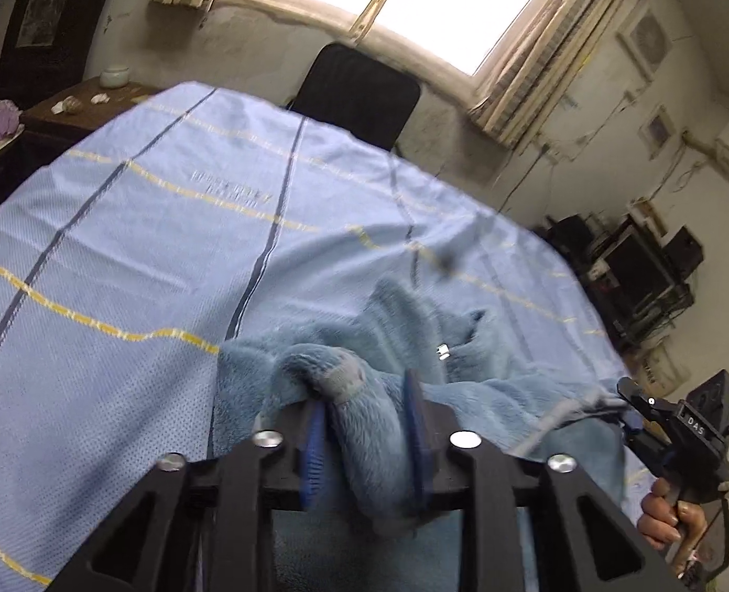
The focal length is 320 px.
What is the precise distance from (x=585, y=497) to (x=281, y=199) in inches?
13.21

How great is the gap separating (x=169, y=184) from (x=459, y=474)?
30.8 centimetres

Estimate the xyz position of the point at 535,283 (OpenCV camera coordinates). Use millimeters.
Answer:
(308, -23, 527)

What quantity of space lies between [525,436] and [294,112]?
4.026 feet

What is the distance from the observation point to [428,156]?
129.5 centimetres

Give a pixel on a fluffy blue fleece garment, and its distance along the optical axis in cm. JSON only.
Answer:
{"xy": [366, 391], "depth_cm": 10.4}

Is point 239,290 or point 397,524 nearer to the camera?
point 397,524

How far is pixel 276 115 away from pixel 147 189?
292 millimetres

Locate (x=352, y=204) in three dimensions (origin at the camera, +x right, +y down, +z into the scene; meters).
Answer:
(-0.015, -0.110, 0.380)

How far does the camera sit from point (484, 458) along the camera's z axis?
6.8cm

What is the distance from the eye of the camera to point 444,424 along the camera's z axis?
3.44 inches

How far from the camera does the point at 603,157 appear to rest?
1.23 m

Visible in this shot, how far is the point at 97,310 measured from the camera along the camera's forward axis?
14.9 centimetres

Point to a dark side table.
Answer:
(77,108)

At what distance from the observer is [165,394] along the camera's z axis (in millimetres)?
146

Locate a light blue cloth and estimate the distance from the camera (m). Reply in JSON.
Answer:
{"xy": [120, 233], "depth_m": 0.188}

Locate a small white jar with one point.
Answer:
(114,76)

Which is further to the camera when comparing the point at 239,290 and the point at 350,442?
the point at 239,290

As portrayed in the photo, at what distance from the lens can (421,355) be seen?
224 millimetres

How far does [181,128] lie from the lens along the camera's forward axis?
30.9 centimetres

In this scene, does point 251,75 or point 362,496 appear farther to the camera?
point 251,75
